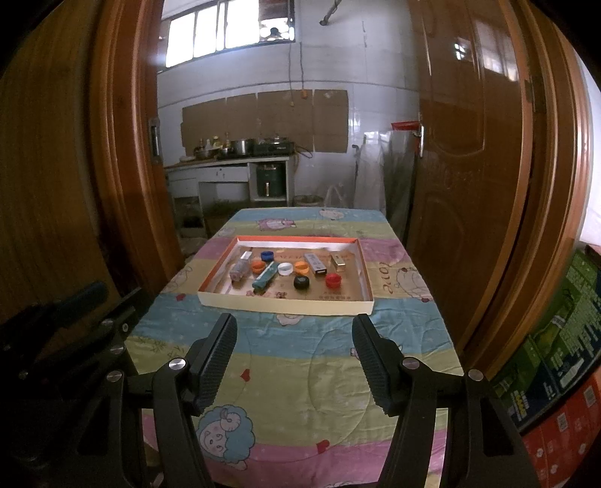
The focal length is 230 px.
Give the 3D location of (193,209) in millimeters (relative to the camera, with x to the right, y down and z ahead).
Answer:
(-1010, -468, 2085)

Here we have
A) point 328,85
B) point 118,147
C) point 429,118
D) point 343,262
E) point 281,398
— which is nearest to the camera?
point 281,398

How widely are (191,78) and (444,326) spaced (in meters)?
2.93

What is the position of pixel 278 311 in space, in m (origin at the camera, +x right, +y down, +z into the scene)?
(-0.029, 0.089, 0.372)

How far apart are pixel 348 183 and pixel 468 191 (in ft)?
5.57

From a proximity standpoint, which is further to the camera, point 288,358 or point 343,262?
point 343,262

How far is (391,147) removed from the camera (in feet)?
6.37

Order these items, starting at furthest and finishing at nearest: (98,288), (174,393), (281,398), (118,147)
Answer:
(118,147) > (281,398) > (98,288) > (174,393)

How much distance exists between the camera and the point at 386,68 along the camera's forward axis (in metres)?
1.59

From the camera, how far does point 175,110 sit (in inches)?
78.21

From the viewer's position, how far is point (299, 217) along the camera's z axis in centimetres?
75.9

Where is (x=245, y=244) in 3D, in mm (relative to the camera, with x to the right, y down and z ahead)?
(-128, -30, 574)

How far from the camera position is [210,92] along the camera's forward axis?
188.6 cm

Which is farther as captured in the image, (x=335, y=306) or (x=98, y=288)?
(x=335, y=306)

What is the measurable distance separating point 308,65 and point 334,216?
6.461 feet

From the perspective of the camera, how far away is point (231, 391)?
24.9 centimetres

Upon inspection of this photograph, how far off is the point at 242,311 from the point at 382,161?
1.50 m

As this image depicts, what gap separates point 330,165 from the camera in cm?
214.5

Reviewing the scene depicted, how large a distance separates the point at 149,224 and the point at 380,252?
522 mm

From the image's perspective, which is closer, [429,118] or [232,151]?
[429,118]

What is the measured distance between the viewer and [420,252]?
1.07 metres

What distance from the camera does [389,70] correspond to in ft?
5.25

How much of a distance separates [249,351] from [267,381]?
0.06 metres
